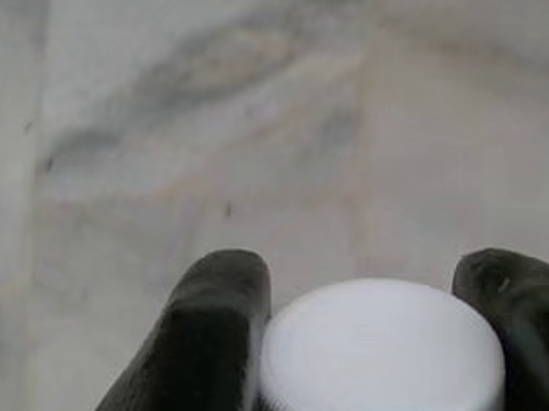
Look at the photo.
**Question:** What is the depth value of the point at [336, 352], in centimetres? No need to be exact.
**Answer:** 8 cm

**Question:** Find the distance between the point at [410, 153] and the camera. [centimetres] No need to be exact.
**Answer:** 71 cm

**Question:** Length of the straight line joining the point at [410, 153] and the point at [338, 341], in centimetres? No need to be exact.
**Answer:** 64 cm

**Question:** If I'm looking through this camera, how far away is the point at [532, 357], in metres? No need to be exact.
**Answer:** 0.07 m

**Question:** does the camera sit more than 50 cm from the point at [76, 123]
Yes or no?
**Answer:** yes

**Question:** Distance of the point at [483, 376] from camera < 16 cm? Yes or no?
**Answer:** yes

